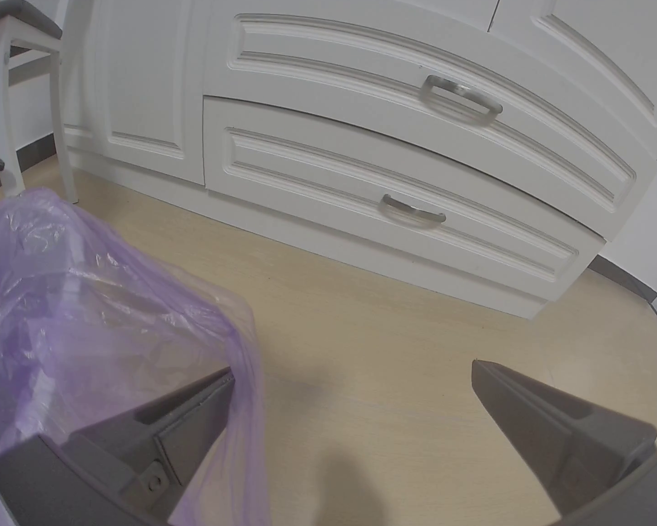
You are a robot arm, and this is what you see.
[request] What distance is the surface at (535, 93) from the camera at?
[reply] About 19.1 centimeters from the camera.
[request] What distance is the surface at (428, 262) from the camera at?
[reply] About 42.4 centimeters from the camera.
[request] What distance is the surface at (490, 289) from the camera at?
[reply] About 42.2 centimeters from the camera.
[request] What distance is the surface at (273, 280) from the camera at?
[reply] About 42.1 centimeters from the camera.
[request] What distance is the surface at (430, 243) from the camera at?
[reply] About 38.8 centimeters from the camera.
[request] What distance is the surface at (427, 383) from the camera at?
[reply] About 31.7 centimeters from the camera.
